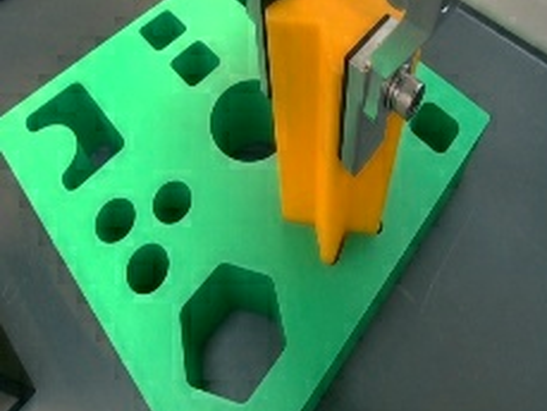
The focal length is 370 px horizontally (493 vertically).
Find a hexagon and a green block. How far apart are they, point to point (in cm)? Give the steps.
Hexagon: pixel (232, 328), depth ≈ 23.6 cm
Green block: pixel (144, 161), depth ≈ 23.2 cm
Offset across the image ≈ 9.6 cm
Depth offset = 23.6 - 23.2 = 0.4 cm
Distance = √(offset across the image² + depth offset²) = √(9.6² + 0.4²) = 9.6 cm
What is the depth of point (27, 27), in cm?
35.7
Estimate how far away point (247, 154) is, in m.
0.287
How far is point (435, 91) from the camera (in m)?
0.260
